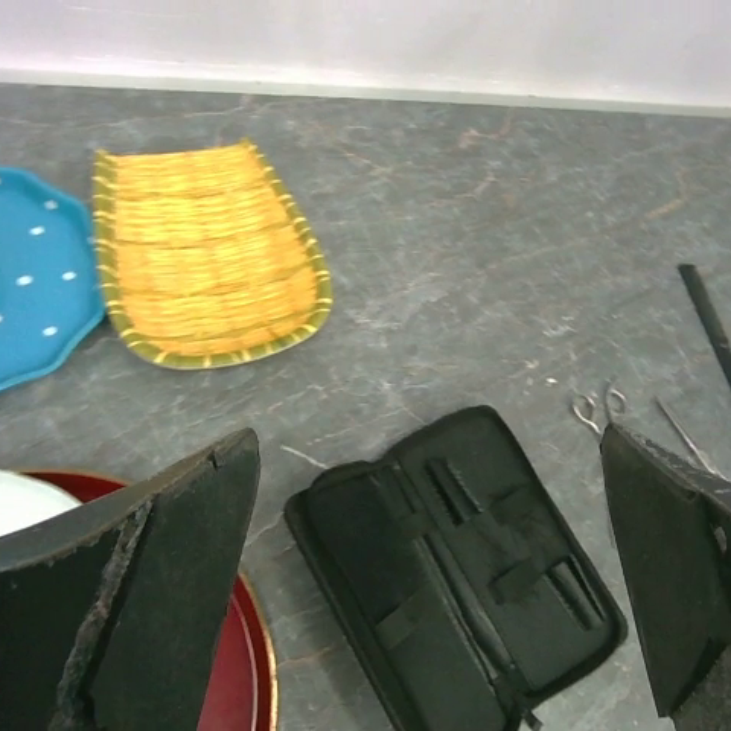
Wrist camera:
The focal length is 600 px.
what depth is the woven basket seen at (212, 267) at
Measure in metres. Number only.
0.499
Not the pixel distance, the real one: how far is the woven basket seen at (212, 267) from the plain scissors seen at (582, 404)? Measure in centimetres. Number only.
35.5
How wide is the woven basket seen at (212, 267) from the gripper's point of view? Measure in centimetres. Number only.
16.5
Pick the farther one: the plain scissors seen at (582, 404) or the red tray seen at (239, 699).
plain scissors
